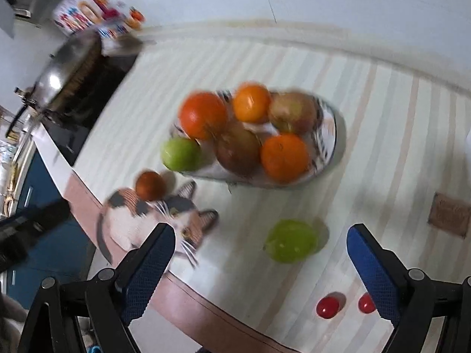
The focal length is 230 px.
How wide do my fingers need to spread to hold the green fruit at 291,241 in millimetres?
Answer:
58 millimeters.
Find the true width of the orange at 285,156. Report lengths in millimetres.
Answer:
59 millimeters.
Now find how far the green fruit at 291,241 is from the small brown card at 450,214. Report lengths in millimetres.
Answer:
228 millimeters.
